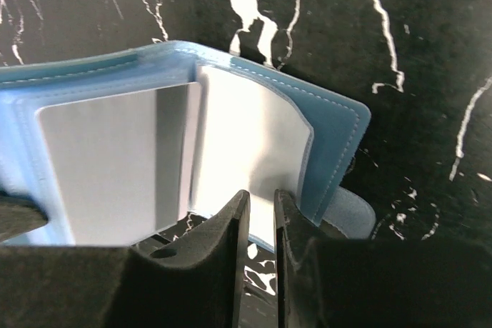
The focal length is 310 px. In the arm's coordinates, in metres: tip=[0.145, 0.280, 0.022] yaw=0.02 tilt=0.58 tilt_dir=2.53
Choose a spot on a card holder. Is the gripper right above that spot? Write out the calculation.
Card holder: pixel (20, 90)
Spot straight below the gripper: (260, 195)
Gap right in the picture: about -0.042 m
Gap up in the picture: about 0.064 m
Picture right, in the arm's axes = (cos(yaw), sin(yaw)) = (cos(0.02), sin(0.02)) = (1.000, 0.020)
Picture up, in the arm's axes = (-sin(yaw), cos(yaw)) = (-0.020, 1.000)
Move = gap right * picture right + gap up * picture up = -0.042 * (1.000, 0.020) + 0.064 * (-0.020, 1.000) = (-0.043, 0.063) m
New position = tip + move = (0.145, 0.280) + (-0.043, 0.063) = (0.102, 0.343) m
Distance to move = sqrt((-0.043)^2 + 0.063^2) = 0.076 m
Lined up (within 0.02 m)? 0.076 >= 0.02, so no
